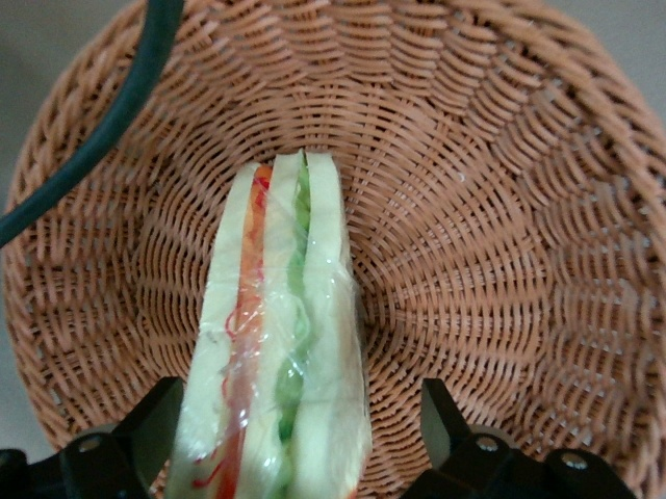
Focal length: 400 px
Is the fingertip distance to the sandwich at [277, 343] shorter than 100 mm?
Yes.
